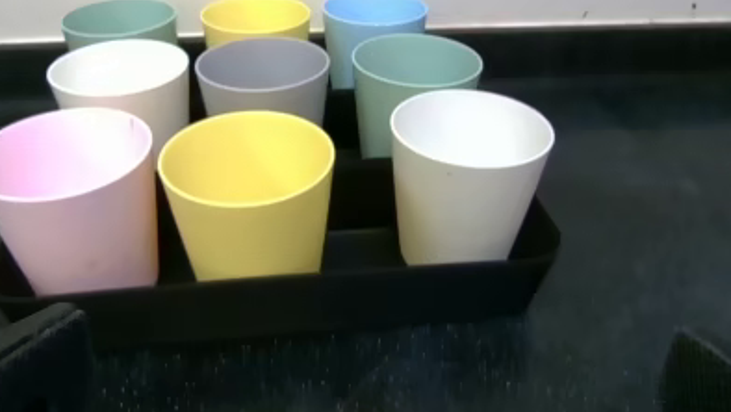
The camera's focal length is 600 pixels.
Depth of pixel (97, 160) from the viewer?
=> About 295 mm.
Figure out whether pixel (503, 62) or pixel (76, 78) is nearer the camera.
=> Pixel (76, 78) is nearer.
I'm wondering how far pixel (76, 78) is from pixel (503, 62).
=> My estimate is 344 mm.
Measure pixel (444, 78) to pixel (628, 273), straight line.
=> approx 162 mm
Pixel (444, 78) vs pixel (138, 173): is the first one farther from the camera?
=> Yes
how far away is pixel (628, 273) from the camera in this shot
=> Around 336 mm.
